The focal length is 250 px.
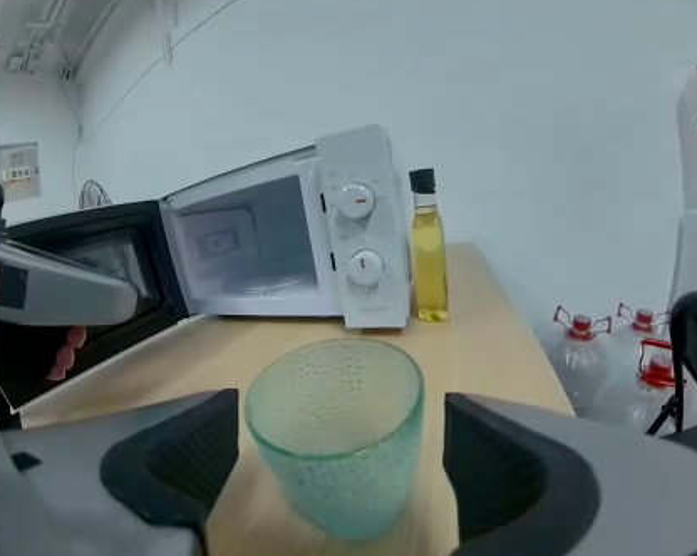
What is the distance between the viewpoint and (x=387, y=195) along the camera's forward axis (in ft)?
0.841

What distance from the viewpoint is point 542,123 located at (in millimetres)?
621

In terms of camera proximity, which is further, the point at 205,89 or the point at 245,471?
the point at 205,89

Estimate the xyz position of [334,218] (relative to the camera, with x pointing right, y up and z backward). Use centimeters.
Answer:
(-1.6, 6.8, -28.3)

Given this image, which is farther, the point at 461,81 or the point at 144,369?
the point at 461,81

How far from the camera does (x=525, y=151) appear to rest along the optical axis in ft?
2.198

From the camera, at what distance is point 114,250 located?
32.1cm

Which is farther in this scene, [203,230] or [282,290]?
[203,230]

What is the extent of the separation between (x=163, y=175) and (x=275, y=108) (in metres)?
0.888

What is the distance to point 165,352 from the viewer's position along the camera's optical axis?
340 millimetres

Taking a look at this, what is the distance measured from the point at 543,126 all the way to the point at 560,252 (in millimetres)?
420

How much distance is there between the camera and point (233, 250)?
594 mm

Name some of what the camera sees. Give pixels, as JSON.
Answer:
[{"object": "cup", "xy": [335, 434]}]

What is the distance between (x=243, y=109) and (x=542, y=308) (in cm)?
146.6

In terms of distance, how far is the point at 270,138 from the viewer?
0.947m

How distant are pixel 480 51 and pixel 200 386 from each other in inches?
44.20

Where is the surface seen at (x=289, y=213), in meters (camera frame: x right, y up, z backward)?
(-0.147, 0.159, -0.601)

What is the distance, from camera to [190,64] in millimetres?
954
